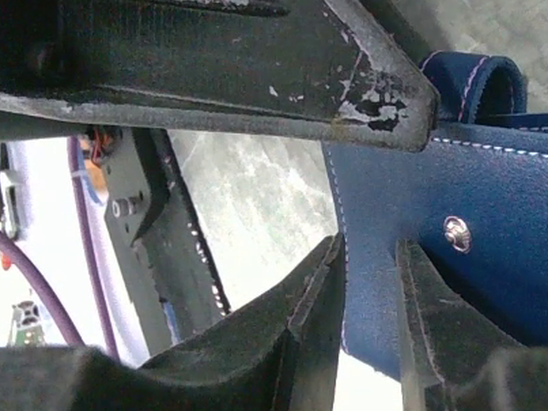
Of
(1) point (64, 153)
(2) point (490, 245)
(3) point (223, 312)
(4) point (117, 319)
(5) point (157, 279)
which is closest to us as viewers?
(2) point (490, 245)

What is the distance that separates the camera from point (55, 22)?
0.122 metres

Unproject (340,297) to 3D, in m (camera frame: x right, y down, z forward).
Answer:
(0.015, 0.021, 0.133)

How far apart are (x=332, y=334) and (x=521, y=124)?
0.059 meters

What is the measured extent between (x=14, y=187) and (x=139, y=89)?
2.173 ft

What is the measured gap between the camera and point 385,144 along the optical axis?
0.367 feet

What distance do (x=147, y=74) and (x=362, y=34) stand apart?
44 mm

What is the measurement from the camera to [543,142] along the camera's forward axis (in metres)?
0.099

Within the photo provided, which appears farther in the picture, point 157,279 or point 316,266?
point 157,279

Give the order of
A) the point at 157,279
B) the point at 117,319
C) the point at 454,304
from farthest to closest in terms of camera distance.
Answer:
the point at 117,319 > the point at 157,279 > the point at 454,304

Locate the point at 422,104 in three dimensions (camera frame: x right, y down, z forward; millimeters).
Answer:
(28, -19, 108)

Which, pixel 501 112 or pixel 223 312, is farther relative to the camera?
pixel 223 312

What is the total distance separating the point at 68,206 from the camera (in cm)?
53.2

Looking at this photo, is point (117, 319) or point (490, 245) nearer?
point (490, 245)

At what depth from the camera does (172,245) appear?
1.110 ft

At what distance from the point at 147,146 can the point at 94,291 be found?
0.180 metres

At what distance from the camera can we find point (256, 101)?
0.116 m

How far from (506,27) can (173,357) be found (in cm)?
10.0

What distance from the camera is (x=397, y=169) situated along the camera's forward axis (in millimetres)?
138

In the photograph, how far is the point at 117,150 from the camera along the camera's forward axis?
0.361 meters

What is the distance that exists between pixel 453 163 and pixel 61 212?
49.5cm

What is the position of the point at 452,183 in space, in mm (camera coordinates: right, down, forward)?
(39, -5, 124)

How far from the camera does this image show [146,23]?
11.9 cm
